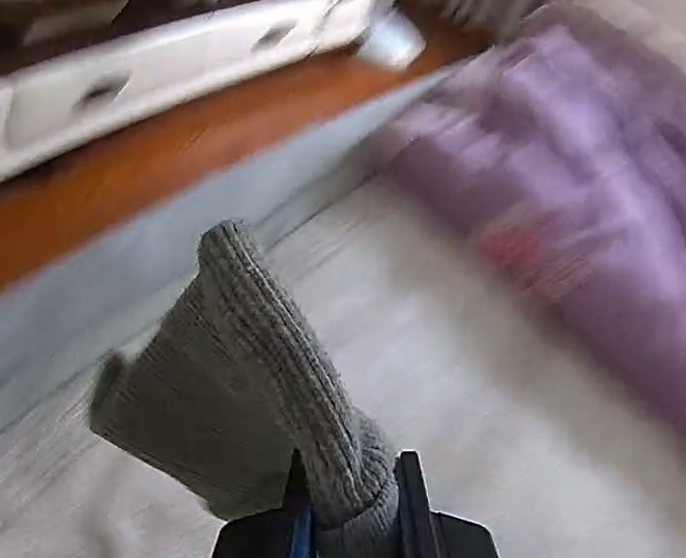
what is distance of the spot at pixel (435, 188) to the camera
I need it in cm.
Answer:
around 58.7 cm
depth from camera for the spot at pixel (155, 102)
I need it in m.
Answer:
around 1.153 m
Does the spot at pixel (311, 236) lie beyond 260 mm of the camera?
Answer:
yep
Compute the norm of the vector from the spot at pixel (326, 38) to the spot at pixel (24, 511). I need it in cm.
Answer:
around 163.7 cm
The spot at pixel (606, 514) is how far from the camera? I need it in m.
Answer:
around 0.424 m
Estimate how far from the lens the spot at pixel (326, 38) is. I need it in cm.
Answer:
around 171.3 cm
